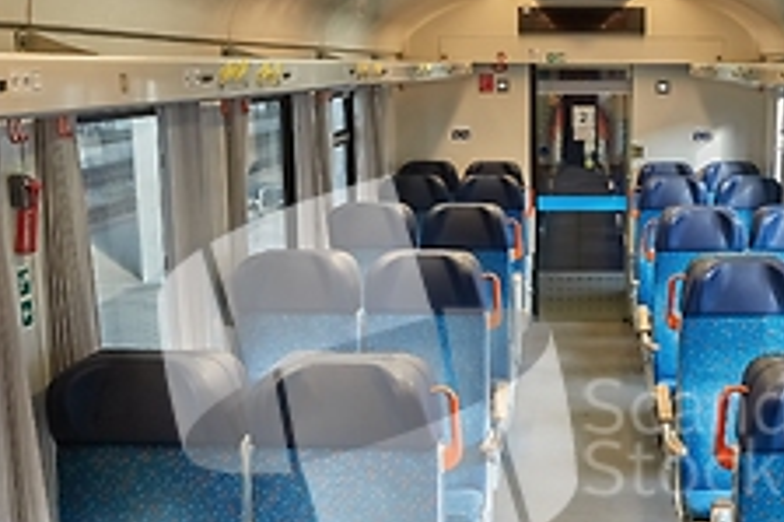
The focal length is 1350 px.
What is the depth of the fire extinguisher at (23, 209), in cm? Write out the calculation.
Endpoints: (20, 173), (28, 256)
Real size: about 27.9 cm
Size in the image = sqrt((28 - 20)^2 + (256 - 173)^2) = 83 px
Depth = focal length * real size / size in the image = 1350 * 27.9 / 83 = 453.8 cm
